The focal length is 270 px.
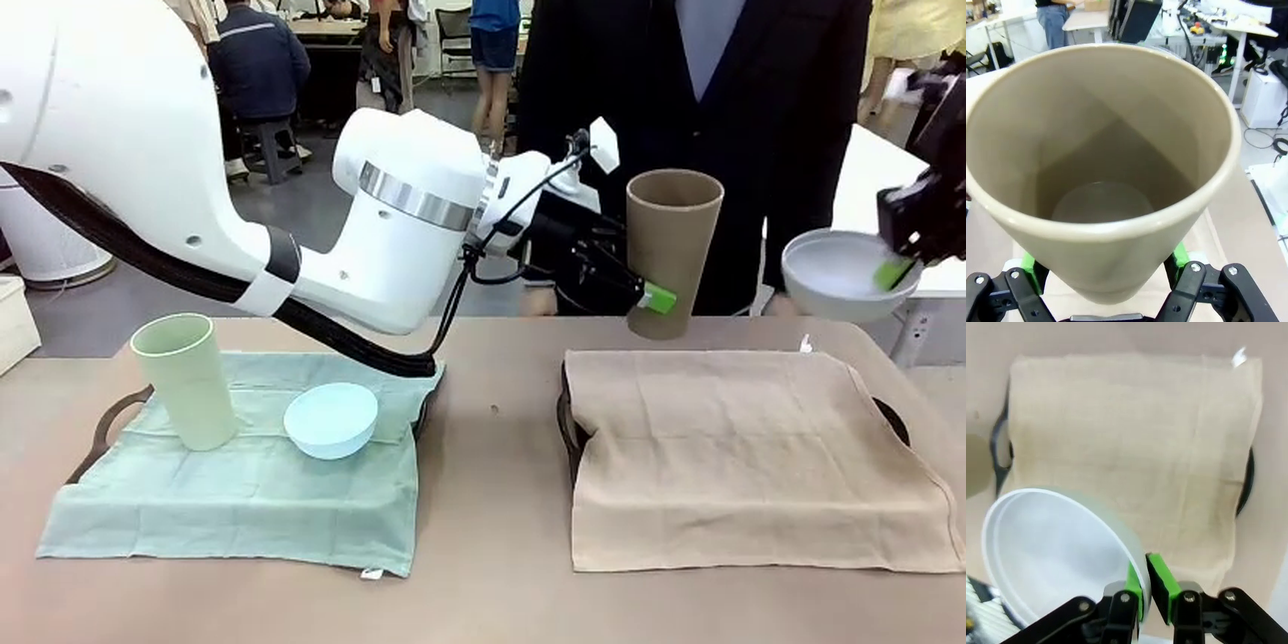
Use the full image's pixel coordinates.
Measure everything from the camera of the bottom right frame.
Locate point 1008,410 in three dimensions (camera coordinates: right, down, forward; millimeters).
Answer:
(-213, -129, 434)

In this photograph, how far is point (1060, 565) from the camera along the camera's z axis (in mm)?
180

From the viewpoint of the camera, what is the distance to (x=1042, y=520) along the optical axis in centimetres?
16.9

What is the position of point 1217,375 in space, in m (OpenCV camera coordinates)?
(0.129, -0.157, 0.351)

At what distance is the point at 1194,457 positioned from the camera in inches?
14.68

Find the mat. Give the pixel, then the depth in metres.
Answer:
(1135, 449), 0.392 metres

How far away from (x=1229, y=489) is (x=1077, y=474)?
23.3 centimetres

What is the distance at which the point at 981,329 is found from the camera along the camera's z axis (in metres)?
0.435

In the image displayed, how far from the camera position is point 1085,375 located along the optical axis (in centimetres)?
39.5

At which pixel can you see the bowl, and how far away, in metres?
(1054, 551), 0.178 metres

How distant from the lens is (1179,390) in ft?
1.204

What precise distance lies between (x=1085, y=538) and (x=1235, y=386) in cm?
30.9

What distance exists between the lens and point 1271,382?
337 mm

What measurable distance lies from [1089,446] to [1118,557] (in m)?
0.273

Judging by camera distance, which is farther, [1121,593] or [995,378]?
[995,378]

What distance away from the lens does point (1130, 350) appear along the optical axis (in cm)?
37.8

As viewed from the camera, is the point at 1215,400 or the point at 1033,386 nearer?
the point at 1215,400

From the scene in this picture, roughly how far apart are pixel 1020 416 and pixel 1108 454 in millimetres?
171

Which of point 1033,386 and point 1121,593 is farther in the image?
point 1033,386
